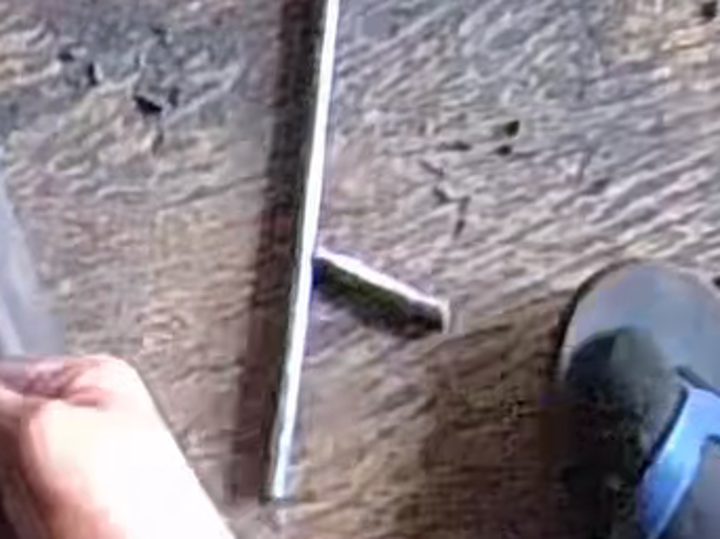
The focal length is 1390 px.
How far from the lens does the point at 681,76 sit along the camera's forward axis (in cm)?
63.6

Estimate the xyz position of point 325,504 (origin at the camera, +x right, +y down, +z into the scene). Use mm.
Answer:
(-15, 100, 600)

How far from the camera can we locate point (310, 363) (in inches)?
23.93

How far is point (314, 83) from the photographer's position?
0.624 meters

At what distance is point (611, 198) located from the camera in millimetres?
628

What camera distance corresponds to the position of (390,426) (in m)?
0.609

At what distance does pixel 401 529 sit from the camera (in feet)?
1.976

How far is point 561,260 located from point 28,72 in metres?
0.257

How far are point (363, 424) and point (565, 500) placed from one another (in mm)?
92

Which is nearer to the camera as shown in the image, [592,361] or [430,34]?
[592,361]

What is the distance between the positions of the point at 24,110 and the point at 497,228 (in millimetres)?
222

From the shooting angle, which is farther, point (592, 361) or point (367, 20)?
point (367, 20)

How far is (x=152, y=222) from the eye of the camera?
62.0 centimetres

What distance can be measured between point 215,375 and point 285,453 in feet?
0.150

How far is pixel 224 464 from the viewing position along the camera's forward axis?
60.3 cm

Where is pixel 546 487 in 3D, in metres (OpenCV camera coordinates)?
(0.078, 0.091, 0.593)

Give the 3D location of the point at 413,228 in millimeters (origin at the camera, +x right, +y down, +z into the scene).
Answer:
(24, -18, 625)

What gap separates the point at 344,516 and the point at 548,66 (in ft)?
0.730

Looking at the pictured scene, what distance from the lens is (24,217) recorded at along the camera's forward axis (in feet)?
2.035

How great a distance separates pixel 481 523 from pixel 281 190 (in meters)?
0.168

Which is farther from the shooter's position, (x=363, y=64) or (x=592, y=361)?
(x=363, y=64)
